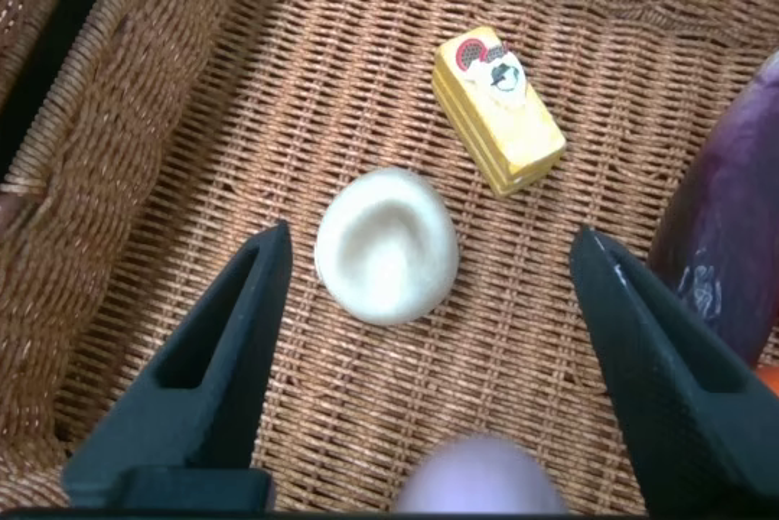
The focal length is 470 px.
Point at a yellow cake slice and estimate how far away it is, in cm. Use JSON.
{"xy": [499, 113], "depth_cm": 18.5}
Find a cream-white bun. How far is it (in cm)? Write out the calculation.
Pixel: (387, 243)
Opposite edges: (336, 196), (440, 300)
Apparent size = sqrt((440 - 336)**2 + (300 - 196)**2) = 147 px
Actual size ~ 5.8 cm
Distance = focal length * actual size / apparent size = 470 * 5.8 / 147 = 18.5 cm
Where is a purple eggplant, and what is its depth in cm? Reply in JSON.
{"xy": [746, 215], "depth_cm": 17.3}
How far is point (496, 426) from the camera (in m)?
0.199
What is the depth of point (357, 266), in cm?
18.5
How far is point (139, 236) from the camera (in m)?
0.215
